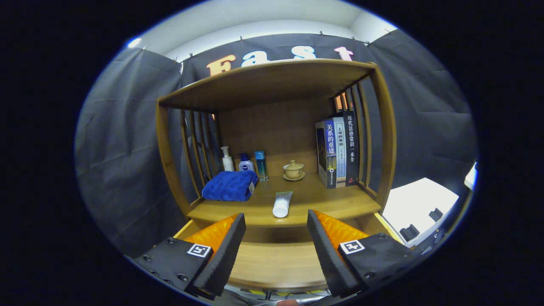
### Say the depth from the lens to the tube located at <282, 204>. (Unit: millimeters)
337mm

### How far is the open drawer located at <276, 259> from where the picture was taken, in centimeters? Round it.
29cm

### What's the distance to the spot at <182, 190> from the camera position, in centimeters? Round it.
35cm

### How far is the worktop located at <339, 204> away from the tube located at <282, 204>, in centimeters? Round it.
16cm

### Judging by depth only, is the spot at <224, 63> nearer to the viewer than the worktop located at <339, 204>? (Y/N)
N

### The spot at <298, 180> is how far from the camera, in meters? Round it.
0.57m

